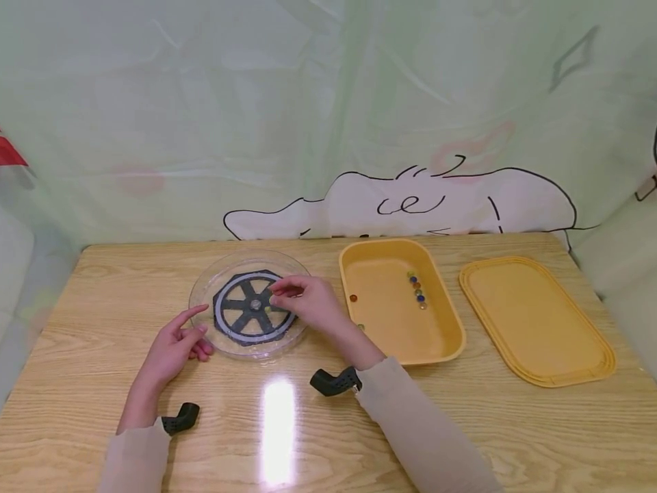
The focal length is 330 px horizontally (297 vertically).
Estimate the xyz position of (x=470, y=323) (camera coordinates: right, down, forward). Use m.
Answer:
(0.240, 0.145, 0.595)

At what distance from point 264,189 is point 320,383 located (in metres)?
0.346

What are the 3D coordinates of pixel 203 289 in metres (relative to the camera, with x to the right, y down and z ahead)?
(-0.236, 0.089, 0.594)

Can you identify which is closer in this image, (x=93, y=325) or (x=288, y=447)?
(x=288, y=447)

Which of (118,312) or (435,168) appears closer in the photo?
(435,168)

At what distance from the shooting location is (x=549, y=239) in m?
0.737

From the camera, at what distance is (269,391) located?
50.5cm

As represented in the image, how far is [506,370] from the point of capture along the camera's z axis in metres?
0.552

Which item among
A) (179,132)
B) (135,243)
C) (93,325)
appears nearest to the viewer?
(179,132)

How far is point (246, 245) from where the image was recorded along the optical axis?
0.683m

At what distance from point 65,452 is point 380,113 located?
27.27 inches

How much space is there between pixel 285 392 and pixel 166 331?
0.217 meters

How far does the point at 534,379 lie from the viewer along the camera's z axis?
54.3 centimetres

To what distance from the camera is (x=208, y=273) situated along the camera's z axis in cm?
60.1

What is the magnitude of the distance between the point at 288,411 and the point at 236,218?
389 mm

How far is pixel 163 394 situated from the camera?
0.490 m

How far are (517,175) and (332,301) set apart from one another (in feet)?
1.331

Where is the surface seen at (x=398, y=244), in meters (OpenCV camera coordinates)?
(0.128, -0.003, 0.635)

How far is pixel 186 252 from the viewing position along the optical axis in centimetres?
66.9

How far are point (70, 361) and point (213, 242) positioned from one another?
346mm

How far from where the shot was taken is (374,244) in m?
0.636

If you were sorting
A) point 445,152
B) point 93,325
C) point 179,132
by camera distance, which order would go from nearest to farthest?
point 179,132 < point 445,152 < point 93,325
